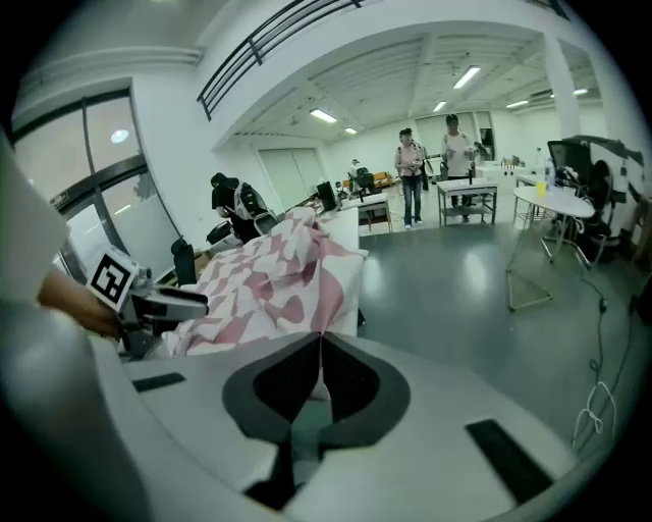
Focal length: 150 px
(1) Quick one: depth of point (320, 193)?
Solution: Approx. 218.7 in
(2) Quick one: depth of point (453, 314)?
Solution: Approx. 32.3 in
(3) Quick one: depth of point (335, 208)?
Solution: Approx. 225.6 in
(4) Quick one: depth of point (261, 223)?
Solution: Approx. 67.1 in
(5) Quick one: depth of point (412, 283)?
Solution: Approx. 46.4 in
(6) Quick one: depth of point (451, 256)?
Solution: Approx. 48.5 in
